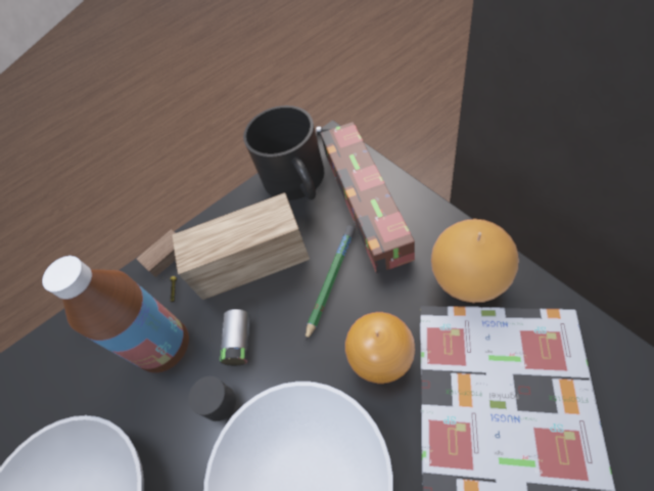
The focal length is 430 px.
> What is the Euclidean distance between pixel (35, 191) and the mug at (280, 138)?
a) 181.0 cm
b) 83.9 cm
a)
> From the camera, how far is pixel (45, 299)?
a) 680.4 cm
b) 325.7 cm
c) 155.9 cm
d) 74.6 cm
c)
> ok so pixel (458, 375) and the pencil at (329, 280), which one is further away from the camera in this shot
a) pixel (458, 375)
b) the pencil at (329, 280)
b)
> How far does the mug at (280, 138) lie from the point of view of this shot?
a) 82.7 cm
b) 55.4 cm
c) 184.1 cm
d) 123.4 cm
b)
> From this vantage point, how far off is the cap at (212, 399)?
a) 38.5 cm
b) 21.0 cm
a)
> Tell me if the bottle at (118, 314) is farther away than pixel (624, 224).
a) Yes
b) No
b)
> depth from camera for pixel (35, 191)
a) 123.2 cm
b) 188.7 cm
b)
> Find how much deeper pixel (633, 266) is than pixel (556, 403) in this image.
a) 26.0 cm
b) 38.8 cm
b)
